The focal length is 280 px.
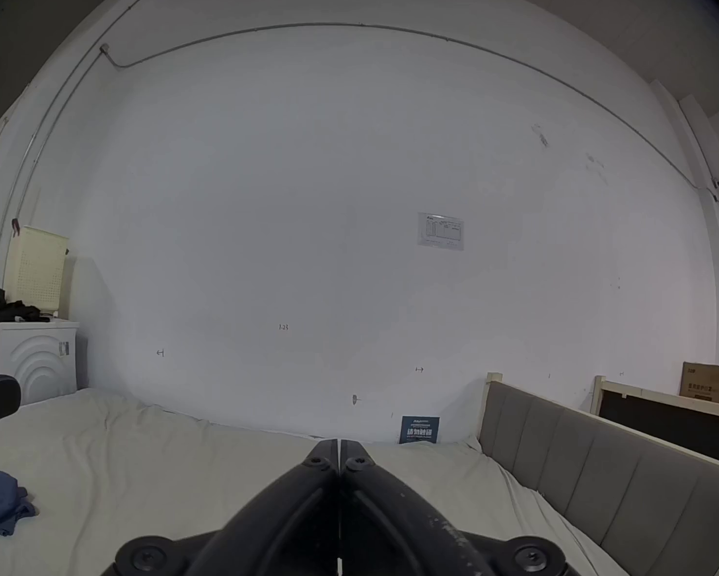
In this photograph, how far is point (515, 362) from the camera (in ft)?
3.842

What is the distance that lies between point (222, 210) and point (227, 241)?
0.553 feet

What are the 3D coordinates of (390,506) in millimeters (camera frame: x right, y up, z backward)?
(9, -56, -56)

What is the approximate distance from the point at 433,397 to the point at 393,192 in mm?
952

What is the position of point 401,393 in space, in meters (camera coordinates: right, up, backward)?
(0.187, -0.453, -1.128)

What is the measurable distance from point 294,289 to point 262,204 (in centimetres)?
44.1

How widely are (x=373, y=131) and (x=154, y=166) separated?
1265mm

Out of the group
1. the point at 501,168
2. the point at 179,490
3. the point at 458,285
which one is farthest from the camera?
the point at 501,168

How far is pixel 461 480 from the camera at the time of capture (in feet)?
2.307

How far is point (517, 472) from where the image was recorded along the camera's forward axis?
26.22 inches

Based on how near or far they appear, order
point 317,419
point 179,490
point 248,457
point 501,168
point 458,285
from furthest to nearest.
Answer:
1. point 501,168
2. point 458,285
3. point 317,419
4. point 248,457
5. point 179,490

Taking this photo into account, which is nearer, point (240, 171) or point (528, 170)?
point (240, 171)

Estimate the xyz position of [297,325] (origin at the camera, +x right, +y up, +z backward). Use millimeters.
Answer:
(-263, -160, -1150)

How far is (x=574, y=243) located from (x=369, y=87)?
1.455 meters

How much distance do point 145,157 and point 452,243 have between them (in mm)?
1840

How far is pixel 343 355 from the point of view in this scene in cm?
114.2

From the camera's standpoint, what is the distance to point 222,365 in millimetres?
1104

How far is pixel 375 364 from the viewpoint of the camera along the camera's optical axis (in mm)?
1143

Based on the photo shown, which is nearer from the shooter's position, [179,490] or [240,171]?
[179,490]

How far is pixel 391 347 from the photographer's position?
115.7 cm

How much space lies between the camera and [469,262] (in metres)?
1.232

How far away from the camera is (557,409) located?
0.613 metres

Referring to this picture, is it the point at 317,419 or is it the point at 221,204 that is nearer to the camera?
the point at 317,419
